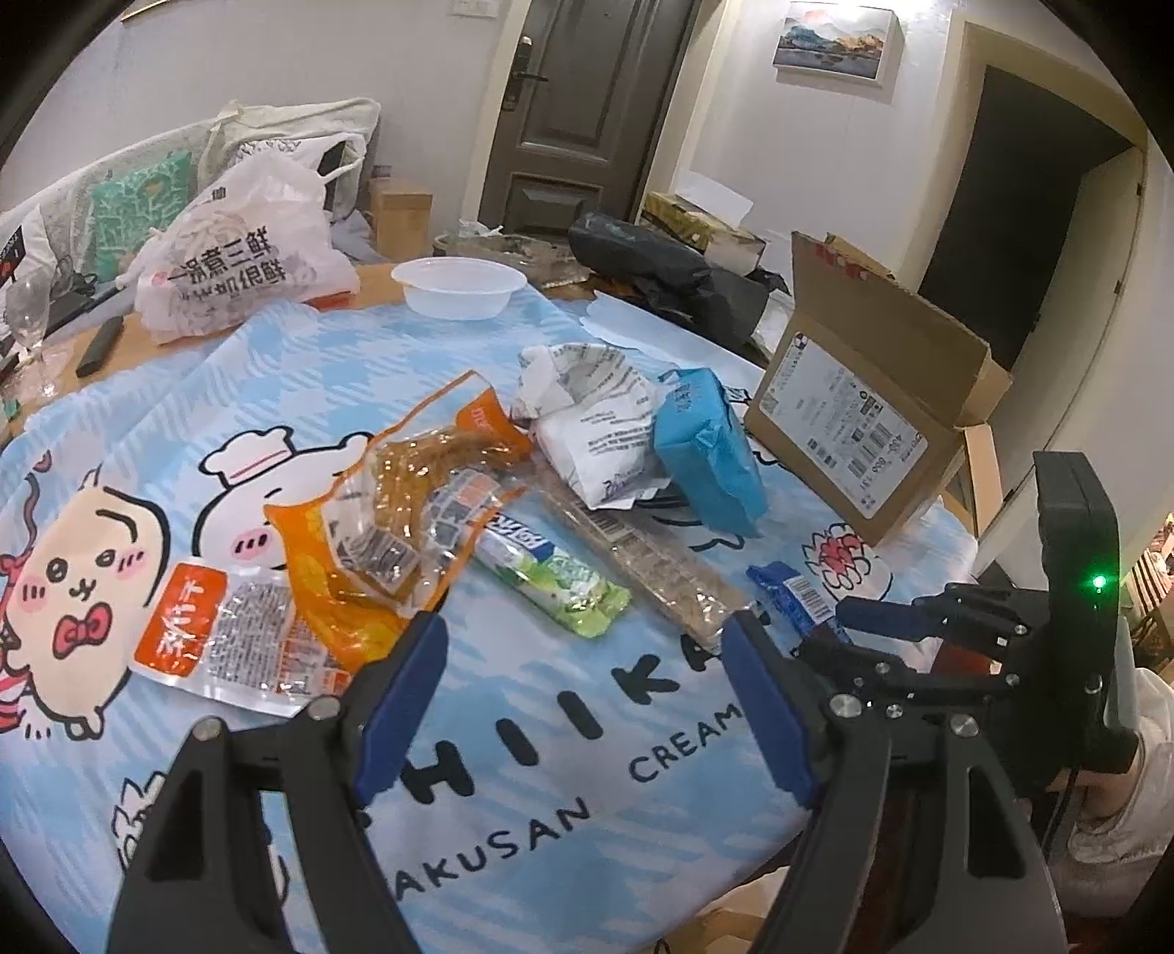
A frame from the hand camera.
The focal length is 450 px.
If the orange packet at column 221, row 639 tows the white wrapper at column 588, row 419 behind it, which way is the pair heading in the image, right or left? left
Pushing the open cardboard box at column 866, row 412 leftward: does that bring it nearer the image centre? yes
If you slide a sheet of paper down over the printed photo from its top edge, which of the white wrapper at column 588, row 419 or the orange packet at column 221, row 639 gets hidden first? the white wrapper
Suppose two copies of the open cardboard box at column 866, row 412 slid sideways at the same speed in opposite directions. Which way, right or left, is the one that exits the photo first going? right
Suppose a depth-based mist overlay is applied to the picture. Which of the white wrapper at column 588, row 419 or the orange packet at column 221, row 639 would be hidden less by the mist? the orange packet
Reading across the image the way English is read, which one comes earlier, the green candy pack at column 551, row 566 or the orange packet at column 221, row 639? the orange packet
